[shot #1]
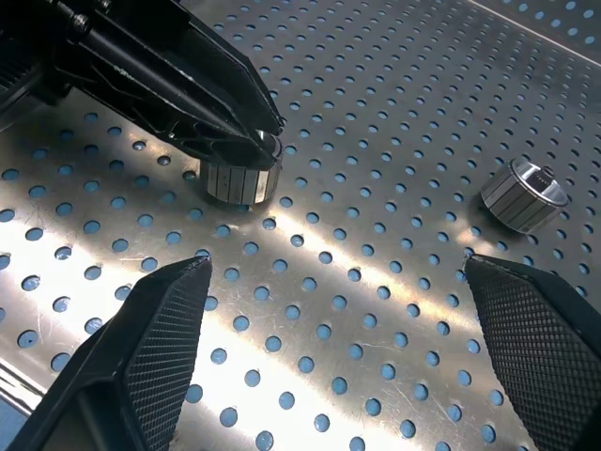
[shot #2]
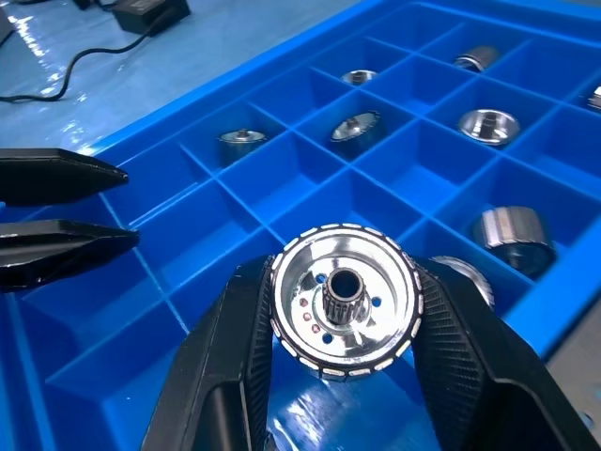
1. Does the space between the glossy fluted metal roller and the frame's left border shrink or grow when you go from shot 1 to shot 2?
shrink
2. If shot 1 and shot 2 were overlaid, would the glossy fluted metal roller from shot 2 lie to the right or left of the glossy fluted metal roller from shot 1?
left
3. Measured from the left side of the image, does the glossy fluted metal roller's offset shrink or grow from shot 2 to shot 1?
grow
